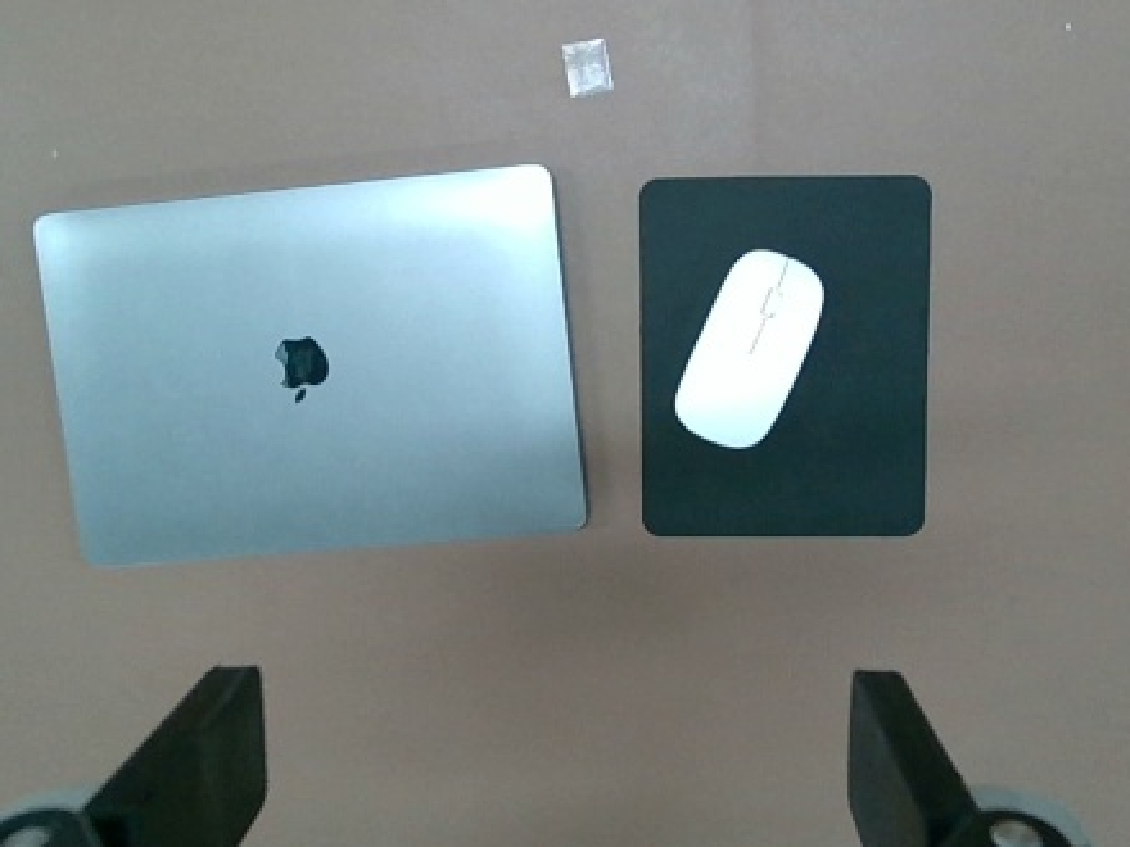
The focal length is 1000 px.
Accounting for perspective, the smaller of the mouse and the silver laptop is the mouse.
The way the silver laptop must go, vertically in the frame, to land at the small pale scrap is up.
Carrying the silver laptop to the small pale scrap means a horizontal move to the right in the frame.
To place the small pale scrap at the mouse, the robot would have to move it horizontally to the right in the image.
the on-screen vertical direction for getting the small pale scrap to the mouse is down
